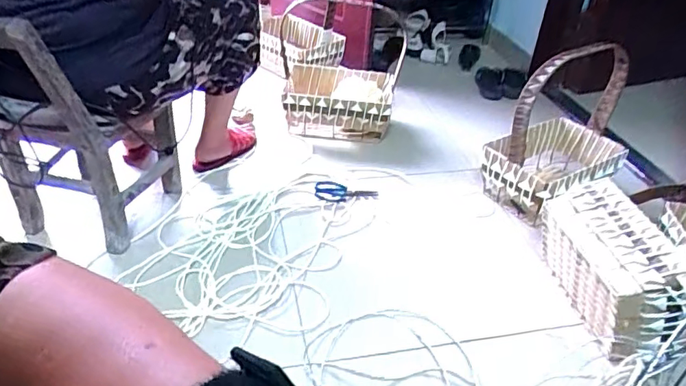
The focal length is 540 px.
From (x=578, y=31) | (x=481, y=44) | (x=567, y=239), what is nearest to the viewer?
(x=567, y=239)

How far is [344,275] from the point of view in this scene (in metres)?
1.266

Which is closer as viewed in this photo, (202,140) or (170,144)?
(170,144)

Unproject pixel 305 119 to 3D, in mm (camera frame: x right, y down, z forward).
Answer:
(-115, -225, 1674)

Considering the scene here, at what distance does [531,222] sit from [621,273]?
0.418 meters

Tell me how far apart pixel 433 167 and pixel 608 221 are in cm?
57.0

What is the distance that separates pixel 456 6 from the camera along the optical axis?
8.191 ft

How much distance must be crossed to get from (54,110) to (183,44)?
0.976 ft

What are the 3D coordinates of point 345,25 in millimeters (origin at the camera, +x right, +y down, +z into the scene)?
(9, -636, 2069)

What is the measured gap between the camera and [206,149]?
1.543 m

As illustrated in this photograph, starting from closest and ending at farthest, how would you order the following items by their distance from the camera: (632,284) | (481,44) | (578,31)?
(632,284) < (578,31) < (481,44)

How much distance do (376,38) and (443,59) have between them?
33.1 cm

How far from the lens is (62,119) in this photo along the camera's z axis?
3.396 feet

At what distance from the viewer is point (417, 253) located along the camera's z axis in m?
1.415

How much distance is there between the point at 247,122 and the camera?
5.621 ft

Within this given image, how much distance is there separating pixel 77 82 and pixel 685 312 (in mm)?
1202

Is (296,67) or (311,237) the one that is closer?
(311,237)

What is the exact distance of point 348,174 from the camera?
1.552 m

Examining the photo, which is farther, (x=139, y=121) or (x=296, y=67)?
(x=296, y=67)

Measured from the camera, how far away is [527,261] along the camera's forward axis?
1.328 metres

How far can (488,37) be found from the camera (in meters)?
2.439

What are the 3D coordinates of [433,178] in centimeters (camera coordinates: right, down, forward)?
(26.3, -4.1, 157.3)

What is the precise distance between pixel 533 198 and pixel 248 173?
78.8cm
